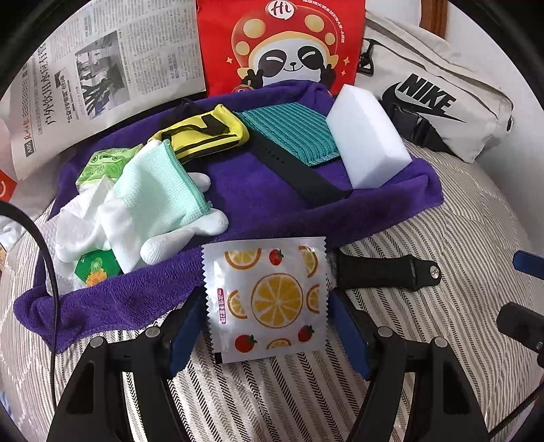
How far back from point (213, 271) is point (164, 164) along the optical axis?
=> About 3.6 cm
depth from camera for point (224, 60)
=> About 18.1 cm
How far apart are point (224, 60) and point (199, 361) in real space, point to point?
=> About 29.4 cm
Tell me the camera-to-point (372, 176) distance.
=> About 13.8 cm
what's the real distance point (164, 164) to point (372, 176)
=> About 15.2 cm
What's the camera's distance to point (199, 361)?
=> About 9.8 cm
